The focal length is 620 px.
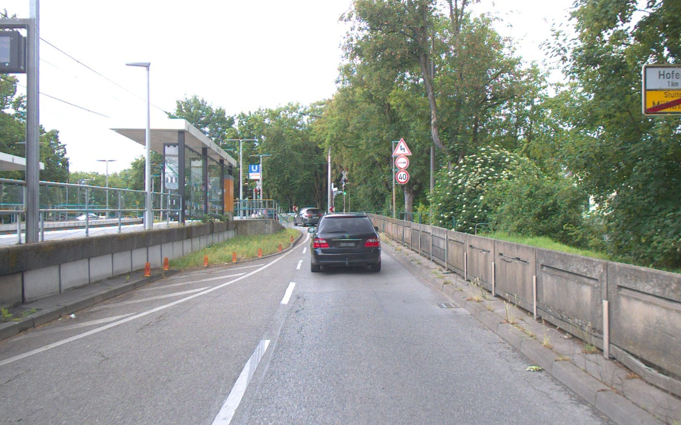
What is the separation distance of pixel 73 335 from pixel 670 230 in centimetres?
1036

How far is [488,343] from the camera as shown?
7326 millimetres

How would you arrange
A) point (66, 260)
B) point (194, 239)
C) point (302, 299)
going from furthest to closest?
point (194, 239) > point (302, 299) > point (66, 260)

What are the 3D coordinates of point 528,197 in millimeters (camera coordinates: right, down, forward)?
(6566, -491, 21448)

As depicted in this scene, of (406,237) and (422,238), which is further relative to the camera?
(406,237)

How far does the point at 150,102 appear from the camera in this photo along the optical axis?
15546mm

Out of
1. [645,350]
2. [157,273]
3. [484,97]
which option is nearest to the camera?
[645,350]

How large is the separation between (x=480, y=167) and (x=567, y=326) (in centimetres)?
2114

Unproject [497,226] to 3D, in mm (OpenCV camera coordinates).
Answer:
(6009, 502, 23481)

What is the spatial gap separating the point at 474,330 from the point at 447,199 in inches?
769

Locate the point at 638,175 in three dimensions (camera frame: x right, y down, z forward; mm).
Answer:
(5929, -698, 12182)

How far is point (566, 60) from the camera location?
12.6 m

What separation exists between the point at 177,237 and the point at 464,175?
45.7ft

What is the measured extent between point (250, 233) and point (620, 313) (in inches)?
963

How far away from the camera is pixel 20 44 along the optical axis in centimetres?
906

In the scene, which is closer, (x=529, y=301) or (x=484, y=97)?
(x=529, y=301)

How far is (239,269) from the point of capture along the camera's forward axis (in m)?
16.4

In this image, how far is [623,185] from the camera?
40.0 ft

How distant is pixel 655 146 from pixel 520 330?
20.3 feet

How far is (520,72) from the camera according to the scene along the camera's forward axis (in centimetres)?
2950

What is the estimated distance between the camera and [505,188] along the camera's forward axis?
2604 centimetres

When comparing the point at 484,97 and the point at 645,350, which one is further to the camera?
the point at 484,97

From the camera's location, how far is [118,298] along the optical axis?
1099 cm
